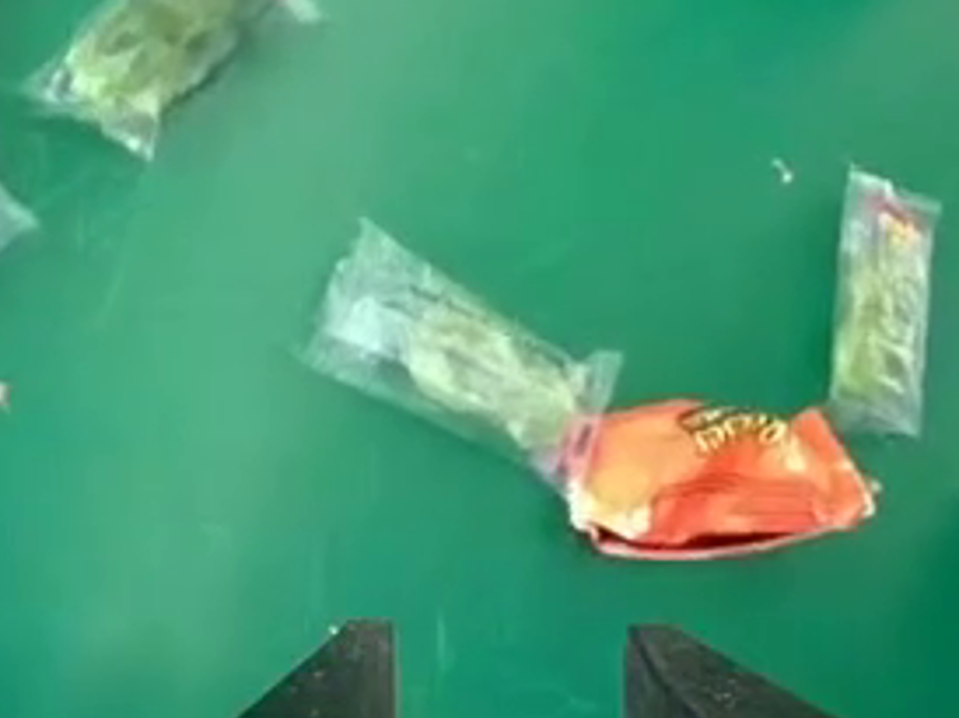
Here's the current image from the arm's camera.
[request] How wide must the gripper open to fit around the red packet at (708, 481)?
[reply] roughly 37mm
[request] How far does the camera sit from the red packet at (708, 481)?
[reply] roughly 281mm
